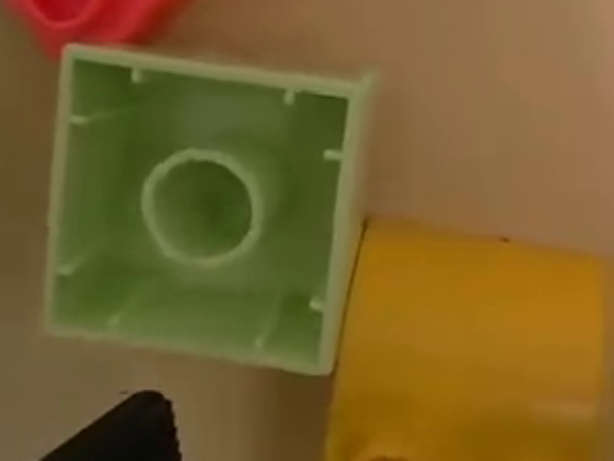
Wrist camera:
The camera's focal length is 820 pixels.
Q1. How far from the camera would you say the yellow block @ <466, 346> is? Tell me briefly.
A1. It's about 97 millimeters away.

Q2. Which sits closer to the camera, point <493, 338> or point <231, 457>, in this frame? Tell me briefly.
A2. Should be point <493, 338>.

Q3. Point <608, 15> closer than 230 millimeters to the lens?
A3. yep

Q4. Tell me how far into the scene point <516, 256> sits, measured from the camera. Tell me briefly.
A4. Roughly 104 millimeters from the viewpoint.

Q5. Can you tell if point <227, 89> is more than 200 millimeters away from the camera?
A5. nope

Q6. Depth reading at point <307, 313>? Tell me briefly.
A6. That's 97 millimeters.

